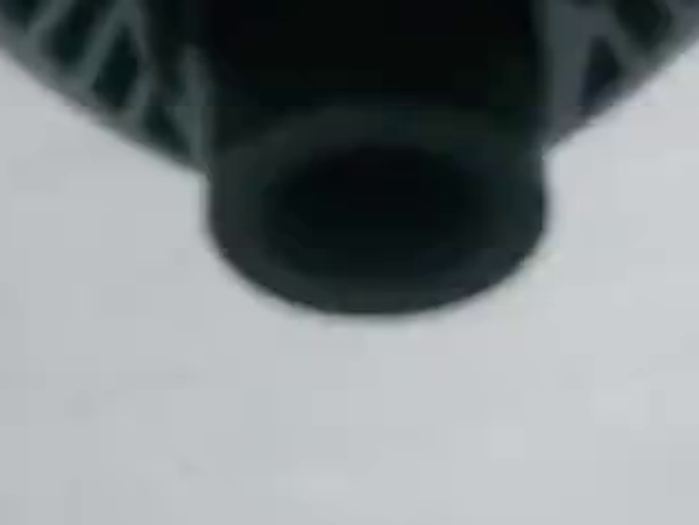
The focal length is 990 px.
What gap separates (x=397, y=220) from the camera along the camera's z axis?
8.3 centimetres

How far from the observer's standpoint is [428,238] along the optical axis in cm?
8.3

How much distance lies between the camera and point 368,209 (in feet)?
0.275

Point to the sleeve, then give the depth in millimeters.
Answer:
[377,198], 84 millimeters

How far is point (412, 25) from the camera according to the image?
7.4 centimetres
